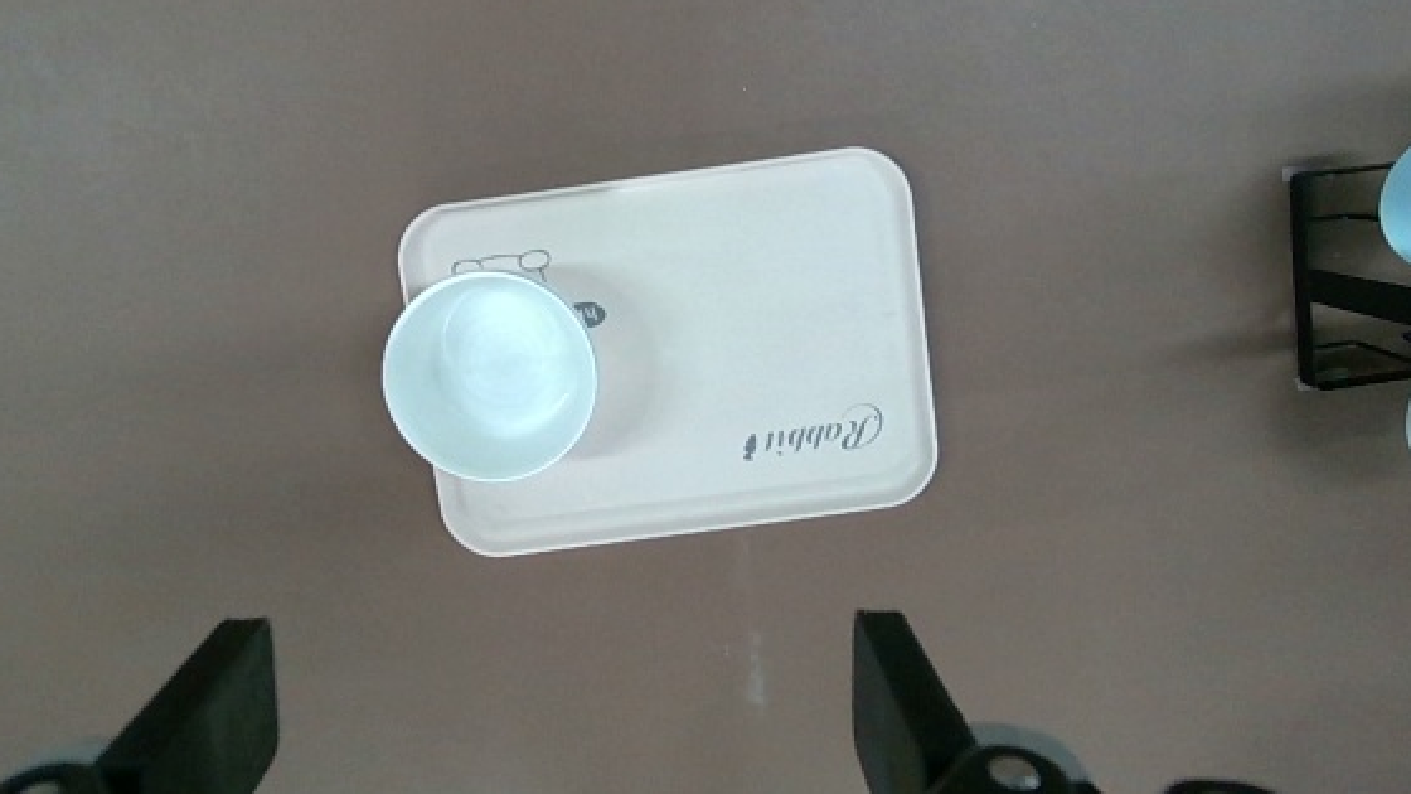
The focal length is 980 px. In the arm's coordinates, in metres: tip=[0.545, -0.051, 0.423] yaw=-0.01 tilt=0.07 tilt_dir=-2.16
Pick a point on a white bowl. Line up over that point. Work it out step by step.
White bowl: pixel (490, 379)
Spot straight below the gripper: (640, 263)
Error right in the picture ~ -0.090 m
Error up in the picture ~ -0.067 m
Picture right, in the arm's axes = (cos(yaw), sin(yaw)) = (cos(-0.01), sin(-0.01)) = (1.000, -0.010)
Picture up, in the arm's axes = (-sin(yaw), cos(yaw)) = (0.010, 1.000)
Move = error right * picture right + error up * picture up = -0.090 * (1.000, -0.010) + (-0.067) * (0.010, 1.000) = (-0.091, -0.066) m
Goal = tip + move = (0.545, -0.051) + (-0.091, -0.066) = (0.454, -0.117) m
Distance to move = sqrt((-0.091)**2 + (-0.066)**2) = 0.112 m
Already lined up (within 0.02 m)? 0.112 >= 0.02, so no
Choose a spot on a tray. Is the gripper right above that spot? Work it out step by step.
Tray: pixel (749, 303)
Spot straight below the gripper: (640, 263)
Error right in the picture ~ 0.064 m
Error up in the picture ~ -0.025 m
Picture right, in the arm's axes = (cos(yaw), sin(yaw)) = (cos(-0.01), sin(-0.01)) = (1.000, -0.010)
Picture up, in the arm's axes = (-sin(yaw), cos(yaw)) = (0.010, 1.000)
Move = error right * picture right + error up * picture up = 0.064 * (1.000, -0.010) + (-0.025) * (0.010, 1.000) = (0.064, -0.026) m
Goal = tip + move = (0.545, -0.051) + (0.064, -0.026) = (0.609, -0.077) m
Distance to move = sqrt(0.064**2 + (-0.026)**2) = 0.069 m
Lined up (within 0.02 m)? 0.069 >= 0.02, so no
